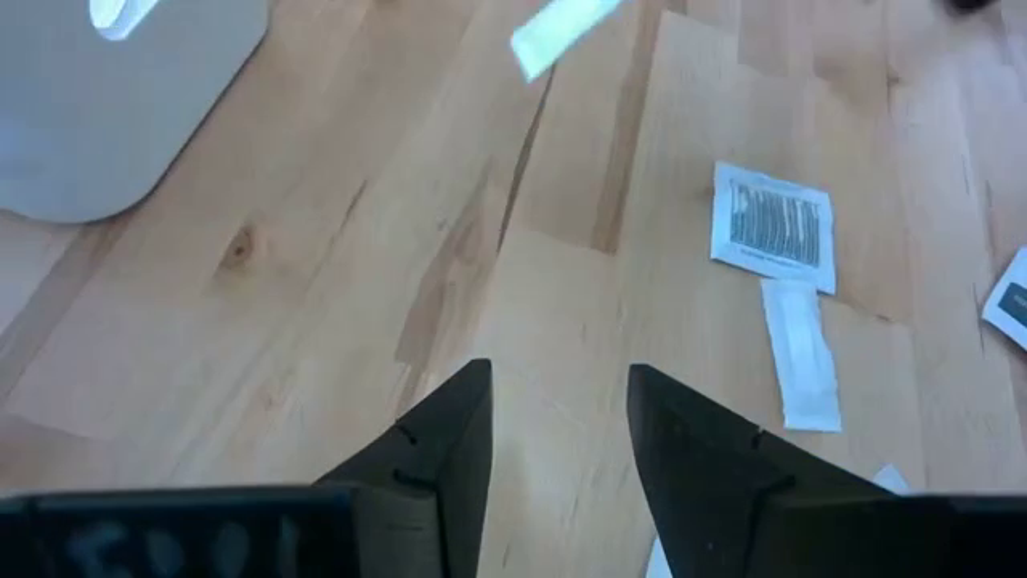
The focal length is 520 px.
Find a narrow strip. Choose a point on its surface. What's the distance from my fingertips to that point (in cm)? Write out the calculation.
Where the fingertips would meet: at (566, 384), depth ≈ 11.0 cm
Narrow strip: at (798, 354), depth ≈ 19.9 cm
Forward = object depth - fingertip depth = 19.9 - 11.0 = 8.9 cm
Right of the fingertips ≈ 9.8 cm
Down from the fingertips ≈ 0.4 cm
Straight-line distance = sqrt(forward^2 + right^2 + down^2) = sqrt(8.9^2 + 9.8^2 + 0.4^2) = 13.2 cm
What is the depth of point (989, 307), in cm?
22.6
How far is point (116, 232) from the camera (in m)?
0.17
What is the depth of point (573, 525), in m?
0.16
